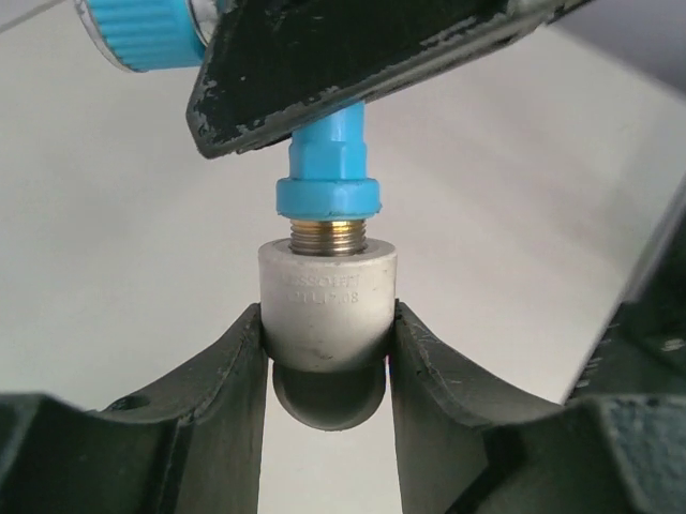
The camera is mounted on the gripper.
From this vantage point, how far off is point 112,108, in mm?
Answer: Roughly 485mm from the viewpoint.
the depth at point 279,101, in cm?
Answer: Around 10.1cm.
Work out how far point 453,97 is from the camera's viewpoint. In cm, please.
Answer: 54.2cm, roughly.
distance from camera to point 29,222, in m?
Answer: I'd estimate 0.415m.
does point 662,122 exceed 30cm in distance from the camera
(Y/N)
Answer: Y
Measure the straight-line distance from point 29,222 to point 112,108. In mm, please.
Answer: Straight line: 150mm.
